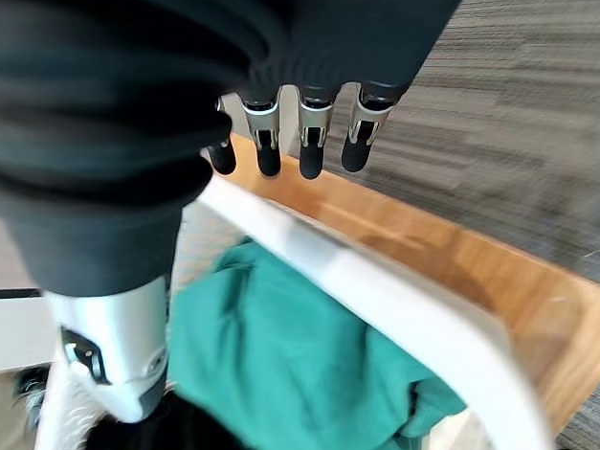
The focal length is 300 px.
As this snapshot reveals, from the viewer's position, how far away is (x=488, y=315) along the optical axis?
168mm

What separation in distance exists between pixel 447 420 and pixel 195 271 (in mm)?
206

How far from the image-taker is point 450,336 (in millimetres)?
94

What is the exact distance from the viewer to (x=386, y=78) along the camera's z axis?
8.9 centimetres

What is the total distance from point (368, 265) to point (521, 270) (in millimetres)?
126

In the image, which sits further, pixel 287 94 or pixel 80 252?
pixel 287 94

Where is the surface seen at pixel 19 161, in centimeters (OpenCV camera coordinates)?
(-4.1, -0.9, 4.3)

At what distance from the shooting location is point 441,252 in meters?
0.217

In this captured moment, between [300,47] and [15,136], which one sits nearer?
[15,136]

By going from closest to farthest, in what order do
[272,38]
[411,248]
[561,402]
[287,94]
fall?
[272,38], [561,402], [411,248], [287,94]

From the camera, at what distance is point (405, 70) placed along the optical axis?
0.085m

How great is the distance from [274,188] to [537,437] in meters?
0.286

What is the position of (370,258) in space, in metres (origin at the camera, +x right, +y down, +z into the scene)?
(0.027, 0.013, 0.115)

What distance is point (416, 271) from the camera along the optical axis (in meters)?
0.225

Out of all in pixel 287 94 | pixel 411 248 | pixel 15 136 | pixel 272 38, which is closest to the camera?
pixel 15 136

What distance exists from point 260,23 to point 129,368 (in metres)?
0.073

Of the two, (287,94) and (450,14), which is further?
(287,94)

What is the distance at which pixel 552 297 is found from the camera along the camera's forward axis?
168 millimetres

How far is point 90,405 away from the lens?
0.214 m

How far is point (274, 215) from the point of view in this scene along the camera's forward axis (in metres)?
0.134

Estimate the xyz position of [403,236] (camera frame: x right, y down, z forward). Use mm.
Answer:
(79, 9, 237)

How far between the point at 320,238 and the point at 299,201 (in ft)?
0.631

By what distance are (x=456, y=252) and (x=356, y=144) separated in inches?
4.64
